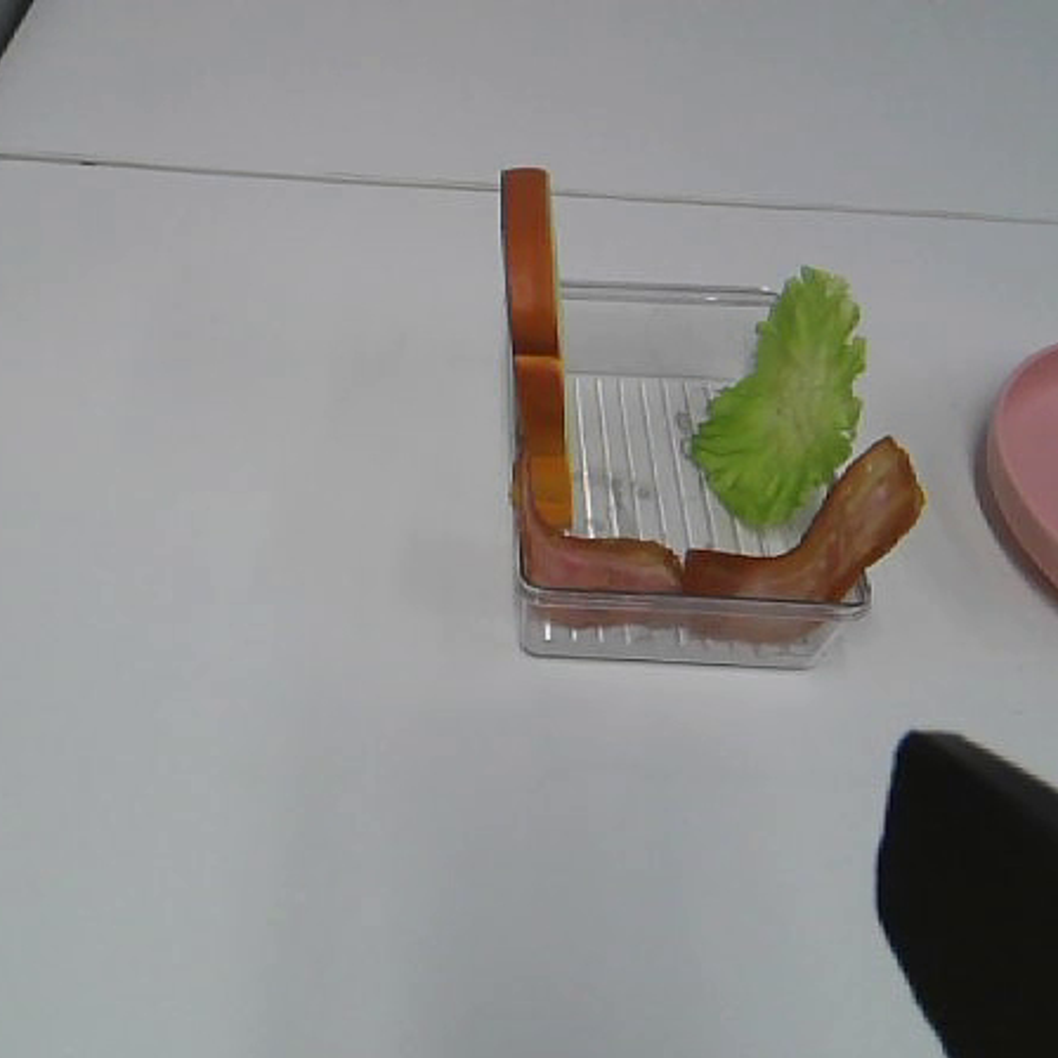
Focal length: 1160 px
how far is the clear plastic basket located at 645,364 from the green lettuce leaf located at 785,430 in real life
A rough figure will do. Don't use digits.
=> Nine centimetres
